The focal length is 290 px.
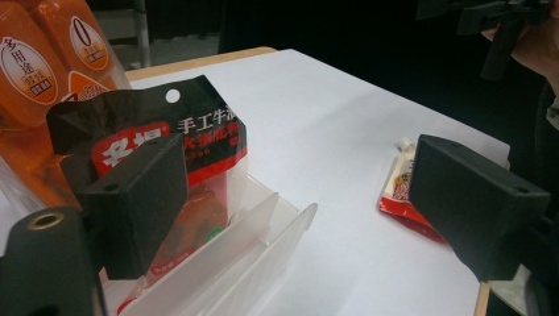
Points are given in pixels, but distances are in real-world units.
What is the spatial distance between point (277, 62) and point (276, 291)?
517mm

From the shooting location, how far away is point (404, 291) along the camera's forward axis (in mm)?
245

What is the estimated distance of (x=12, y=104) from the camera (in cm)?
14.3

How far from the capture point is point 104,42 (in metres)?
0.235

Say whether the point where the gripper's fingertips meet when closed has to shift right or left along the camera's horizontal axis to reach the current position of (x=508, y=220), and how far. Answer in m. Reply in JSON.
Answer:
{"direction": "right", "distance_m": 0.041}

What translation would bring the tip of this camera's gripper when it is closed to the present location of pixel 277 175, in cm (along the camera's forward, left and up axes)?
(22.5, 0.7, -2.5)

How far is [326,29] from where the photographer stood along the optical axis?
1081 millimetres

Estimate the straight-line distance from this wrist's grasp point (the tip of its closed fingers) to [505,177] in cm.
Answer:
6.5

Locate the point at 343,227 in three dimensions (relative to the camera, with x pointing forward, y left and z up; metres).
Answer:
(0.290, -0.065, -0.070)

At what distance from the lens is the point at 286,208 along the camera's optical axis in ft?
0.750

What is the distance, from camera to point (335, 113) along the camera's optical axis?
19.18 inches

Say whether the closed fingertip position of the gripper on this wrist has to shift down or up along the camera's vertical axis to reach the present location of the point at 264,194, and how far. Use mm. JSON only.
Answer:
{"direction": "down", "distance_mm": 35}

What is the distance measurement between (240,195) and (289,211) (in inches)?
1.90

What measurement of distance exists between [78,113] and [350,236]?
0.242 metres

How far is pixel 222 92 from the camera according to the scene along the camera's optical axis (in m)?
0.468

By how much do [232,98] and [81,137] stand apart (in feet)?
1.105

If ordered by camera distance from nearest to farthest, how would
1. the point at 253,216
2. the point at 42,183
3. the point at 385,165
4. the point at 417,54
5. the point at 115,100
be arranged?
the point at 115,100, the point at 42,183, the point at 253,216, the point at 385,165, the point at 417,54

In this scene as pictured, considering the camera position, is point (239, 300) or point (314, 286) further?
point (314, 286)

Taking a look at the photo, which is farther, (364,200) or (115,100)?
(364,200)

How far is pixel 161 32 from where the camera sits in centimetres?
231.3

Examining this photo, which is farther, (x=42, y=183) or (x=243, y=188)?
(x=243, y=188)

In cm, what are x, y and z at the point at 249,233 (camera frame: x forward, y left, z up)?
(22.2, 2.3, -5.9)

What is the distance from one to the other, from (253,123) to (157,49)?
2228mm

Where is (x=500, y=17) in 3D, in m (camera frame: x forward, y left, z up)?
(0.272, -0.212, 0.135)

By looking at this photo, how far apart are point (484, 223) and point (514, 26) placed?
0.368 m

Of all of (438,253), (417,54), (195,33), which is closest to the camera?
(438,253)

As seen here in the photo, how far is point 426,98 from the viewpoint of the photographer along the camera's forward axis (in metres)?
0.820
